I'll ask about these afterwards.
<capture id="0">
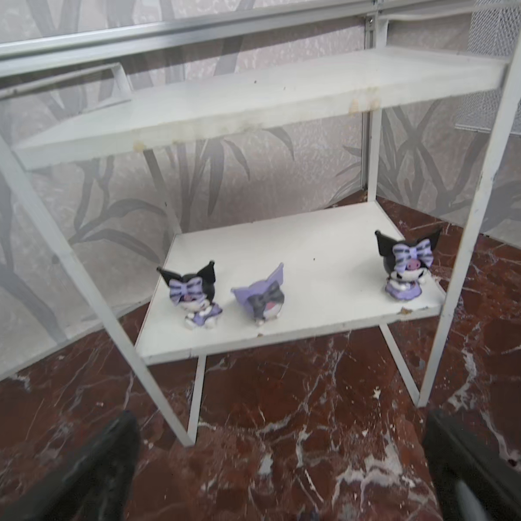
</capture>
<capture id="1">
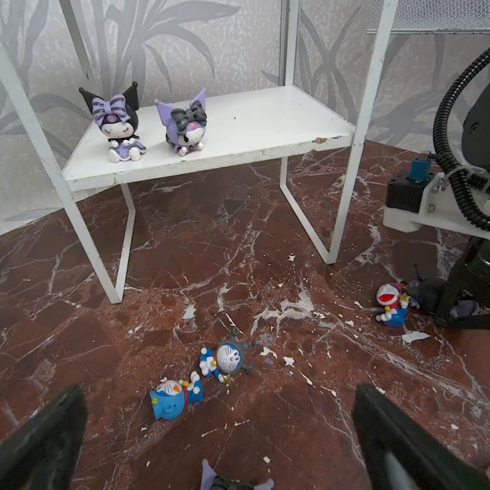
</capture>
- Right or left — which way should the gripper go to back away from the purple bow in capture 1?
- right
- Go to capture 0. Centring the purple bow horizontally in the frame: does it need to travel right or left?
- left
